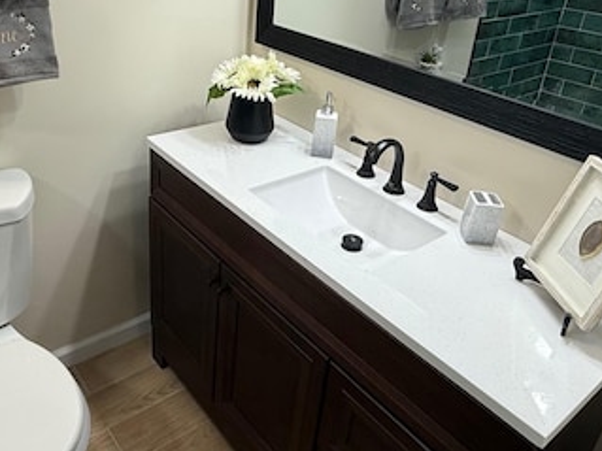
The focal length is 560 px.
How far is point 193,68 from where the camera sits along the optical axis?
1.82m

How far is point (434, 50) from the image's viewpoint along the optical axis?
55.7 inches

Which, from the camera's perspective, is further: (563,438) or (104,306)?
(104,306)

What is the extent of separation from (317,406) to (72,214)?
3.23ft

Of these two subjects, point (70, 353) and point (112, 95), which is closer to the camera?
point (112, 95)

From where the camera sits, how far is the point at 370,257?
138 cm

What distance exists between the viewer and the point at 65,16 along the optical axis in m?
1.46

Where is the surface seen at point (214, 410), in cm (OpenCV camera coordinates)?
(-28, 56, 183)

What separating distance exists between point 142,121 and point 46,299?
26.7 inches

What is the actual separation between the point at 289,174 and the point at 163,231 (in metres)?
0.45

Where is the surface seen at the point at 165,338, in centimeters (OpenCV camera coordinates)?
(-47, 38, 198)

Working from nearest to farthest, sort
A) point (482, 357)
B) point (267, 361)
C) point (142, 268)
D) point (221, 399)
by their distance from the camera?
point (482, 357) < point (267, 361) < point (221, 399) < point (142, 268)

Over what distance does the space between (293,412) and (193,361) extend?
511mm

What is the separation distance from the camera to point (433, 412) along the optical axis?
1.09 m

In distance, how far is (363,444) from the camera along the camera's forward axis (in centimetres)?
127

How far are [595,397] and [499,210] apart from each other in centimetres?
40

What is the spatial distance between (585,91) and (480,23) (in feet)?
0.97

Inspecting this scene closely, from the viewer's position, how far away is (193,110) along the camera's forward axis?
1.90 meters

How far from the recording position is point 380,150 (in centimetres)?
150

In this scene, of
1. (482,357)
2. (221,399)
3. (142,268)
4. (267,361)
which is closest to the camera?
(482,357)

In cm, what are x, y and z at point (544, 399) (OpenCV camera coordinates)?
(38, 27, 97)

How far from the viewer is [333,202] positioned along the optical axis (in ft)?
5.37

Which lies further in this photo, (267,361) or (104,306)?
(104,306)
